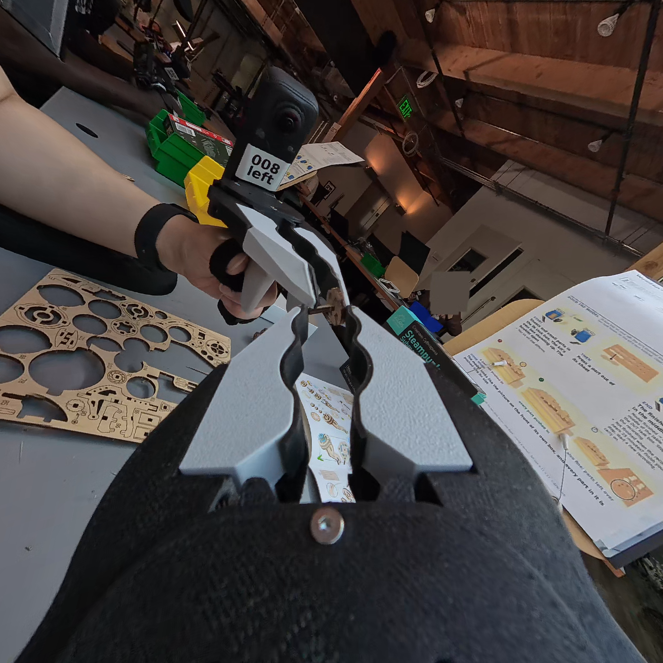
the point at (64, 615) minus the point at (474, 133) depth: -4652 mm
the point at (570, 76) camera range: 2757 mm
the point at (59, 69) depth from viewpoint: 628 mm
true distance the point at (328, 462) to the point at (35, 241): 365 mm
